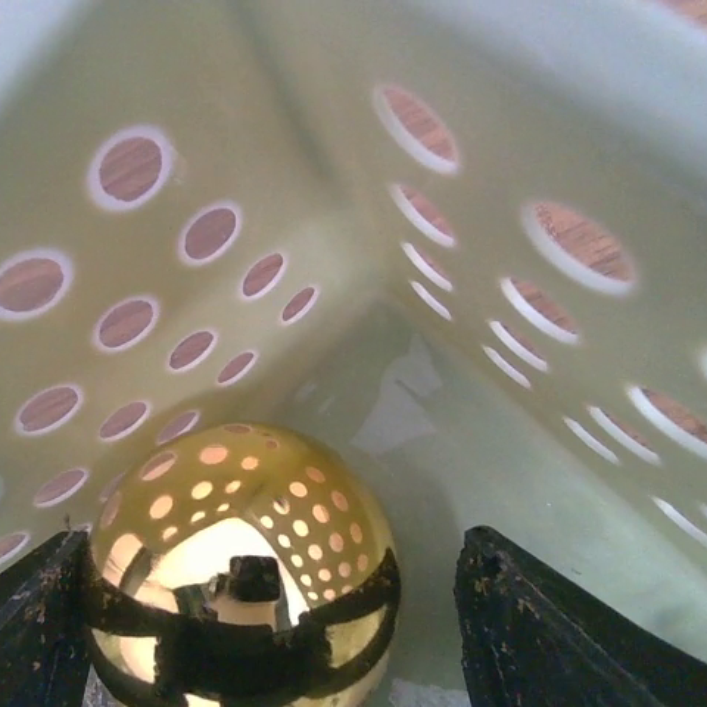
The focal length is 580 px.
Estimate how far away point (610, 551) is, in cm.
9.5
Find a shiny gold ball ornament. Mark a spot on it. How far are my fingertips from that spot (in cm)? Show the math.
Where the fingertips would meet: pixel (274, 566), depth ≈ 9.5 cm
Shiny gold ball ornament: pixel (245, 582), depth ≈ 7.6 cm
Ahead = object depth − fingertip depth = 7.6 − 9.5 = -1.9 cm
Right of the fingertips ≈ -0.4 cm
Down from the fingertips ≈ -0.5 cm
Distance = √(ahead² + right² + down²) = √((-1.9)² + (-0.4)² + (-0.5)²) = 2.0 cm
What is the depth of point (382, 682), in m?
0.104
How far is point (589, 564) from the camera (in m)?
0.096
